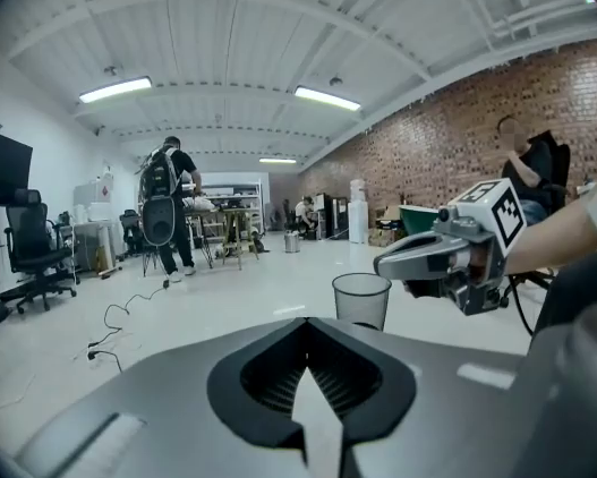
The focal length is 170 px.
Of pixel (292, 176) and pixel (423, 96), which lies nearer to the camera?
Pixel (423, 96)

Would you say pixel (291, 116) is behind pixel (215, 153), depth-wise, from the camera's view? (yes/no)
No

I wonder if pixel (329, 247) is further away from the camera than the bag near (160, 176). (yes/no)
Yes

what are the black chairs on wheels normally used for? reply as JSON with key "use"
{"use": "sitting at a desk"}

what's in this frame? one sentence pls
A wide-angle view of a workshop-like room with a gripper in the foreground, a second hand-held gripper with a black-and-white marker on the right, a mesh bin between them, and a few people in the background.

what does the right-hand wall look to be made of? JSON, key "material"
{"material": "brick"}

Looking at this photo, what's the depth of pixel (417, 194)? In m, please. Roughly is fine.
About 2.4 m

